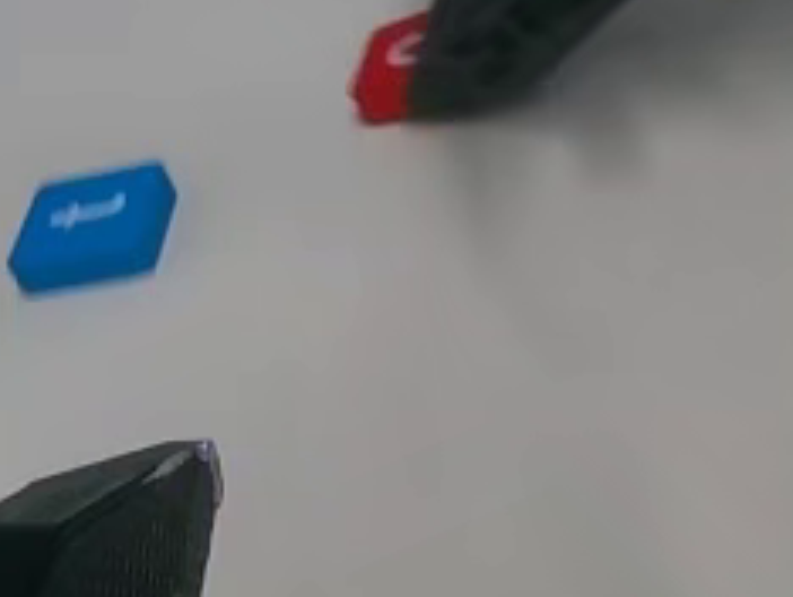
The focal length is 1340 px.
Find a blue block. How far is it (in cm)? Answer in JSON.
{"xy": [93, 228], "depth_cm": 29.1}
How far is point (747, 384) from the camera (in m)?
0.228
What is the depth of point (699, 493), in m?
0.213
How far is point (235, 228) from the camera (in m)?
0.295
